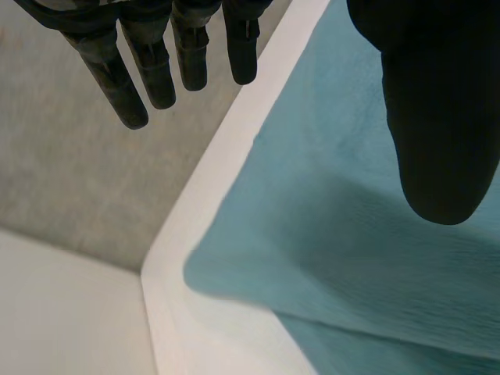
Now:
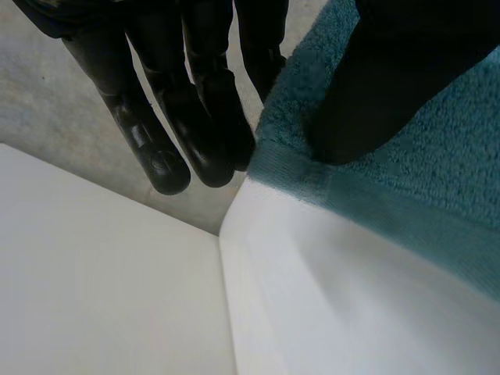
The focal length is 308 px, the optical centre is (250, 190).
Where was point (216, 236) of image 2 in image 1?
[139, 275]
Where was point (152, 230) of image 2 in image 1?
[87, 275]
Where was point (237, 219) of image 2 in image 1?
[156, 260]
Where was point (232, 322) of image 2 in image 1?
[155, 338]
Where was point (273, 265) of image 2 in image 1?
[181, 296]
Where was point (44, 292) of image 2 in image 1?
[18, 335]
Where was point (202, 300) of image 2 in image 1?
[132, 325]
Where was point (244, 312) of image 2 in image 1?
[164, 329]
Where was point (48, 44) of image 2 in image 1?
out of view
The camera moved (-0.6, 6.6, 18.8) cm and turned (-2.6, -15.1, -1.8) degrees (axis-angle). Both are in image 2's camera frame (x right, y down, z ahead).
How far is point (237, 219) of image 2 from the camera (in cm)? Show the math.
Same point in image 1: (156, 260)
Lens distortion: small
Corrected for the turn = (156, 260) rotated by (2.6, 15.1, 1.8) degrees = (239, 241)
Parallax in y = 241 - 219 = 22 px
Pixels from centre = 241 - 190 = 51 px
Depth = (focal length · move down - pixels from centre · move ahead) / parallax = (308 · 6.6 - 51 · 18.8) / 22 = (2032.8 - 958.8) / 22 = 1074 / 22 = 48.8 cm
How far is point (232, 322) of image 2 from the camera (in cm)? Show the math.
Same point in image 1: (155, 338)
Lens distortion: small
Corrected for the turn = (155, 338) rotated by (2.6, 15.1, 1.8) degrees = (236, 313)
Parallax in y = 313 - 322 = -9 px, too small to triangulate
Depth ≈ 34.2 cm
